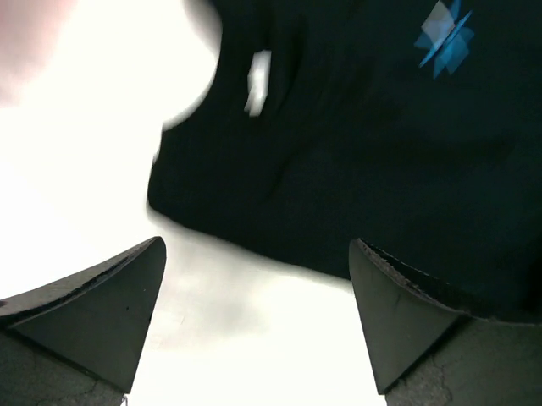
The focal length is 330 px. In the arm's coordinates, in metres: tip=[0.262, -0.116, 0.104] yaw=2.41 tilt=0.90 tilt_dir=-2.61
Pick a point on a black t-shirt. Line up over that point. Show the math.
Black t-shirt: at (394, 139)
Where the gripper would land: (219, 226)
Gap right in the image ~ 0.136 m
Gap up in the image ~ 0.067 m
Image right, in the arm's axes = (cos(yaw), sin(yaw)) = (cos(2.41), sin(2.41)) = (-0.744, 0.668)
Image up, in the arm's axes = (-sin(yaw), cos(yaw)) = (-0.668, -0.744)
Move = gap right * image right + gap up * image up = 0.136 * (-0.744, 0.668) + 0.067 * (-0.668, -0.744) = (-0.146, 0.041) m
Target = tip + move = (0.262, -0.116) + (-0.146, 0.041) = (0.116, -0.075) m
Distance to move = sqrt((-0.146)**2 + 0.041**2) = 0.152 m
Lined up already (within 0.02 m)? 0.152 >= 0.02, so no
